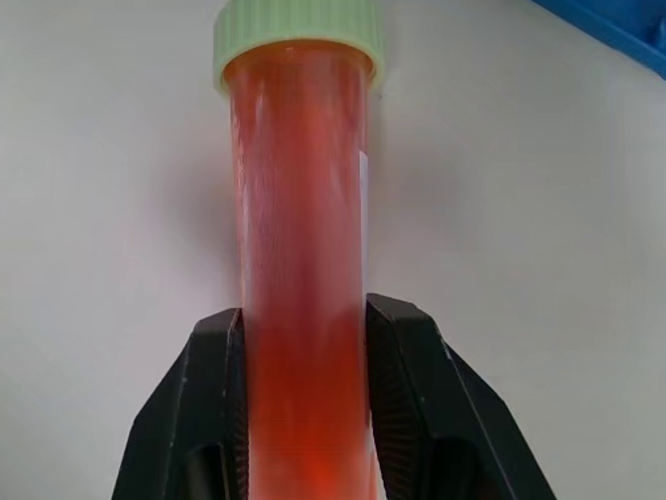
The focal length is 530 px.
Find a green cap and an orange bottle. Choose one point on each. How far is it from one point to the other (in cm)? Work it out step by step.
Green cap: at (276, 12), depth ~ 8.6 cm
Orange bottle: at (299, 83), depth ~ 8.9 cm
Offset in the image plane ~ 1.1 cm
Depth offset = 8.9 - 8.6 = 0.3 cm
Total distance = sqrt(offset in the image plane**2 + depth offset**2) = sqrt(1.1**2 + 0.3**2) = 1.1 cm
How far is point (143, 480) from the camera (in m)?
0.062
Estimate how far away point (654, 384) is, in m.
0.119
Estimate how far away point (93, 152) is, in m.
0.122
